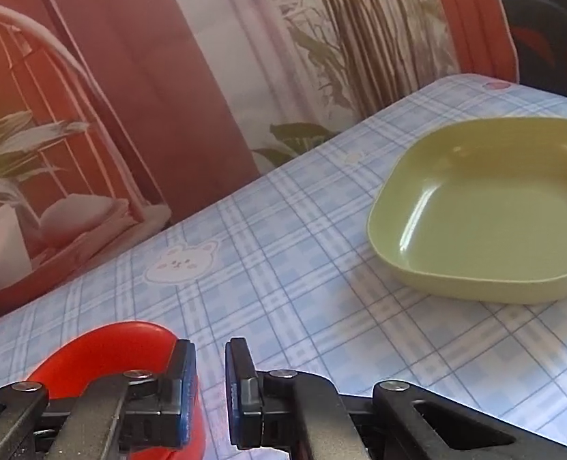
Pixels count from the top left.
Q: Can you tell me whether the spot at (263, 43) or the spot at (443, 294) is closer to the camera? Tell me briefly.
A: Closer: the spot at (443, 294)
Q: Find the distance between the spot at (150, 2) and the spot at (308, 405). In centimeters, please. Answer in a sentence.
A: The distance is about 47.2 cm.
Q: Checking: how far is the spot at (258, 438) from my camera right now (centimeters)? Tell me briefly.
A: 9.5 cm from the camera.
